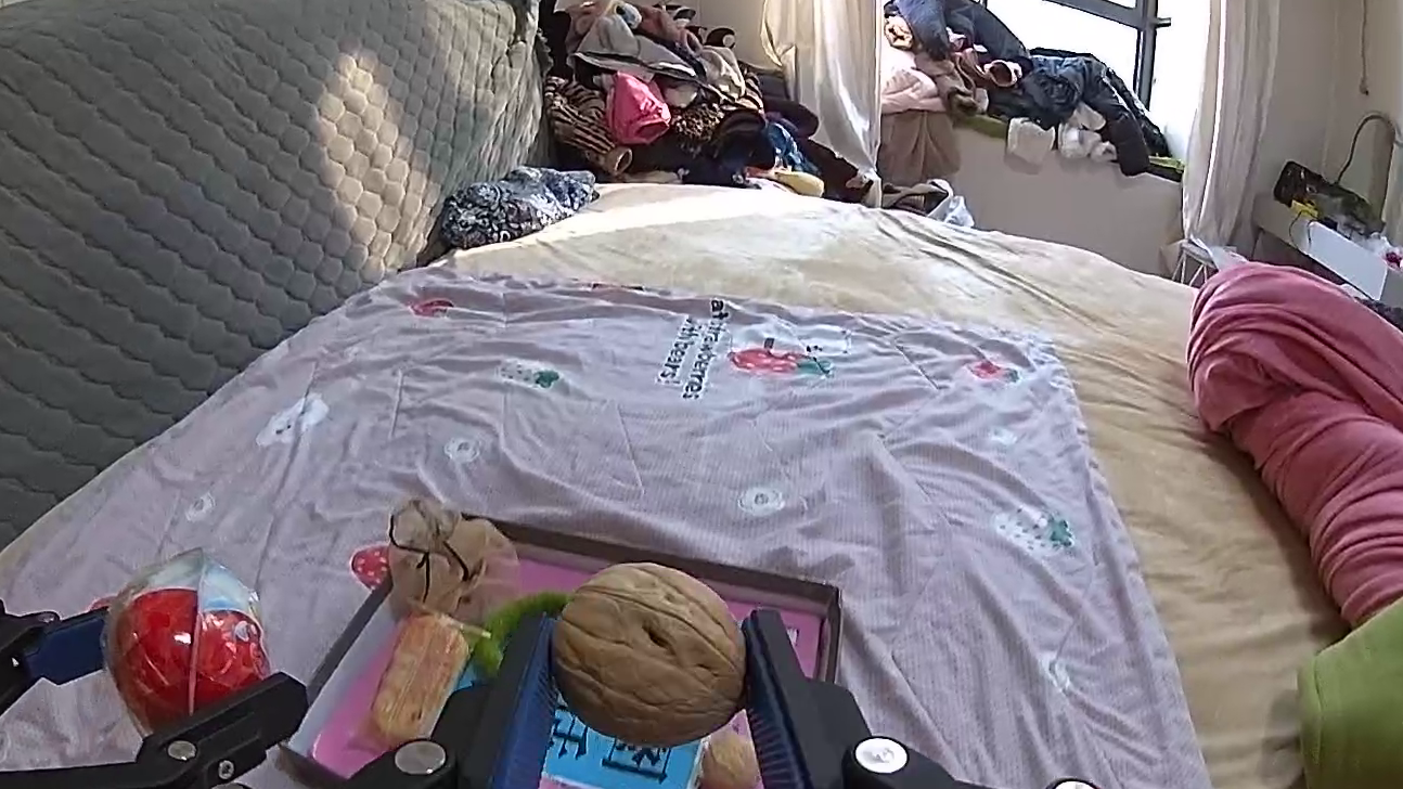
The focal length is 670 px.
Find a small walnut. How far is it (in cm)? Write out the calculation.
Position in the image: (644, 647)
Edge pixels: (553, 655), (744, 655)
Apparent size = 744 - 553 = 191 px
Actual size ~ 3.2 cm
Depth = focal length * actual size / apparent size = 670 * 3.2 / 191 = 11.2 cm
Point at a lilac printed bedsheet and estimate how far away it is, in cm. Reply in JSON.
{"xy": [909, 466], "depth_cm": 57.1}
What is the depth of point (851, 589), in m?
0.459
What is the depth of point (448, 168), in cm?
118.8
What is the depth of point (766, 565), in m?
0.477
